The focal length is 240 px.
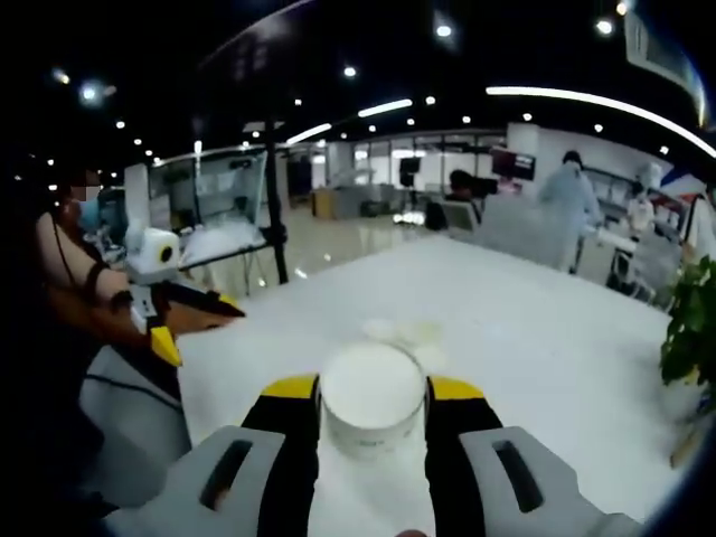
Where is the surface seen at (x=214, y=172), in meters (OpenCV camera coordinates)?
(-3.795, -2.408, 4.493)

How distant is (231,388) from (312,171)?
5984 mm

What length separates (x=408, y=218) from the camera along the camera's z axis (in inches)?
196.20

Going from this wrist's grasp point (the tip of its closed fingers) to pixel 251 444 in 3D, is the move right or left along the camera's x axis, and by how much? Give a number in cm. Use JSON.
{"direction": "left", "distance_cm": 4.5}

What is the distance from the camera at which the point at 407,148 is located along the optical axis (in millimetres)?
5293

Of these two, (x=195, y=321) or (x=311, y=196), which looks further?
(x=311, y=196)

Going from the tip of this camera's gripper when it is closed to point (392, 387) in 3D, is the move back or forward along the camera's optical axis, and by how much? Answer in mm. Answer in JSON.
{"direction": "back", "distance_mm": 24}

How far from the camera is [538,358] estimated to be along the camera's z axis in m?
0.368

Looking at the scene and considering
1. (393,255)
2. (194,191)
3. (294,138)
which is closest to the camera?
(393,255)

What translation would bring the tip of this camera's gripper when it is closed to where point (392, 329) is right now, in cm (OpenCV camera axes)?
(2.3, 3.5, 23.7)

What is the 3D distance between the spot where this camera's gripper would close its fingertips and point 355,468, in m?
0.209

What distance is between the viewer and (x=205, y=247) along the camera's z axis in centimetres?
59.2

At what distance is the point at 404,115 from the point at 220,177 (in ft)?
15.452

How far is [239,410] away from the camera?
0.284 m

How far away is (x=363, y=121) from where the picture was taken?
17.023 feet

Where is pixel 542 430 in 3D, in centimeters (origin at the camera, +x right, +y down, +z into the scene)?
(25.6, 23.6, 22.3)

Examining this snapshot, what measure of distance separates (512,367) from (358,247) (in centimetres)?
330.1

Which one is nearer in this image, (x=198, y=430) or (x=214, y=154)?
(x=198, y=430)

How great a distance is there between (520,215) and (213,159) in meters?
6.200

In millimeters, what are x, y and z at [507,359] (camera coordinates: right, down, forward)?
(264, 169, 381)

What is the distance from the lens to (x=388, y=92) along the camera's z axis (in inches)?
132.53

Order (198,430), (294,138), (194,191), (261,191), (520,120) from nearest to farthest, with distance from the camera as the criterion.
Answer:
(198,430) → (261,191) → (520,120) → (194,191) → (294,138)

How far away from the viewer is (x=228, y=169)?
4.700 m

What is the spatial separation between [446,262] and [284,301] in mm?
594

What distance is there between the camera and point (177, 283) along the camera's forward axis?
0.250 metres

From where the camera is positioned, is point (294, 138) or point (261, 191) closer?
point (261, 191)

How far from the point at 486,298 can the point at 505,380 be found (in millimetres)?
311
